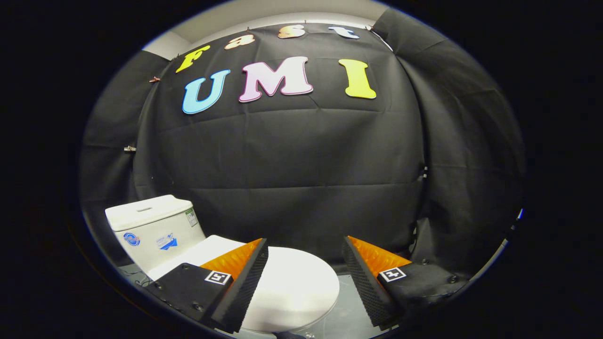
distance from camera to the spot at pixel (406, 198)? Approx. 674 millimeters.
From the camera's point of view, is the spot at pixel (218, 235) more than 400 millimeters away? Yes.
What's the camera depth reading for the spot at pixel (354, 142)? Approx. 653 millimeters.
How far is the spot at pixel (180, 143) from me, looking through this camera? Approx. 631 millimeters.
